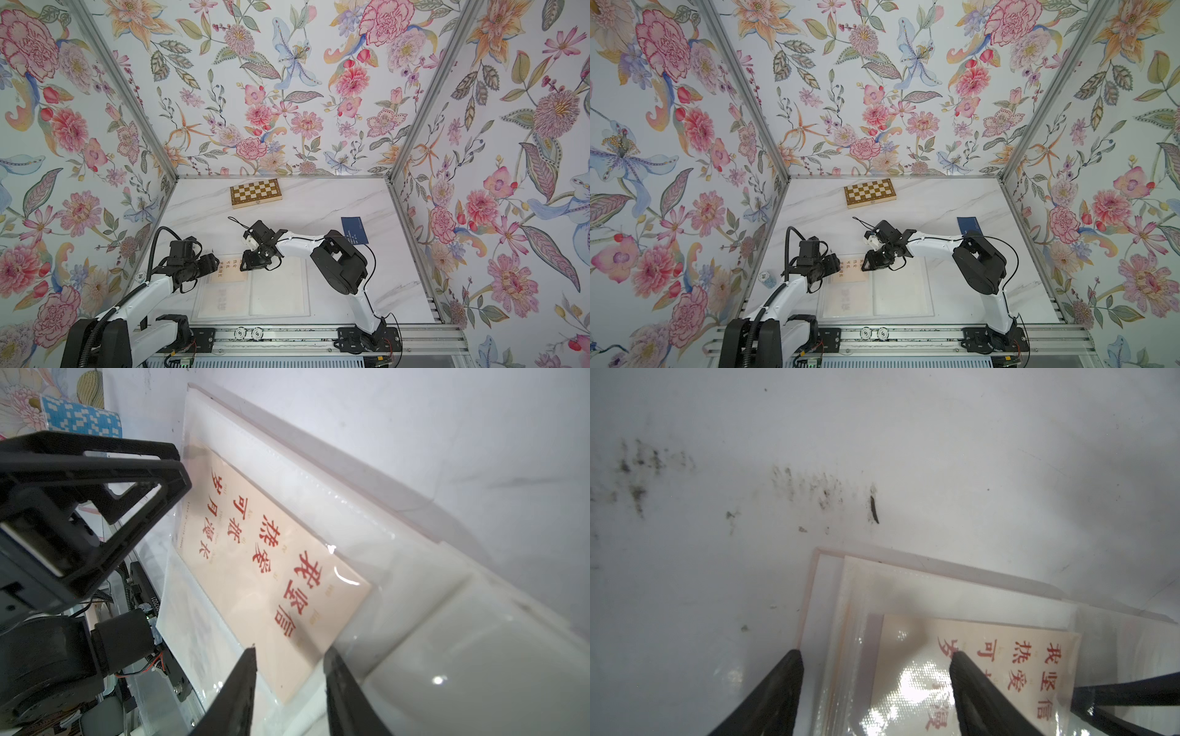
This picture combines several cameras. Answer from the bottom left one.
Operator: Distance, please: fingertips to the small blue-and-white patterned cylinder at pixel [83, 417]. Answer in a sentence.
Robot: From the end effector fingertips to the small blue-and-white patterned cylinder at pixel [83, 417] it is 0.331 meters.
